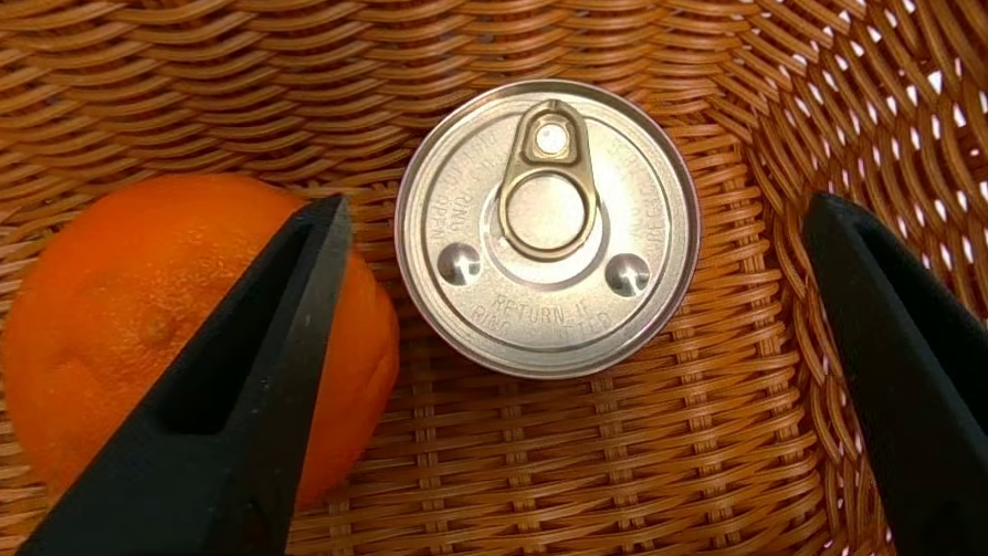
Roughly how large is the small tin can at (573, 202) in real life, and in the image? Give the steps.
Physical span ~ 7.6 cm
Opposite edges: (441, 335), (653, 122)
Span in pixels = sqrt((653 - 441)**2 + (335 - 122)**2) = 301 px
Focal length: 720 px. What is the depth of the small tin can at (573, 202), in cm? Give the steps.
Depth = focal length * physical span / span in pixels = 720 * 7.6 / 301 = 18.2 cm
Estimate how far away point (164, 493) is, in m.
0.071
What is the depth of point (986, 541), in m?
0.073
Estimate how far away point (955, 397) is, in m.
0.083
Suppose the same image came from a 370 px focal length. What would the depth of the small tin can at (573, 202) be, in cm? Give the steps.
Depth = focal length * physical span / span in pixels = 370 * 7.6 / 301 = 9.3 cm
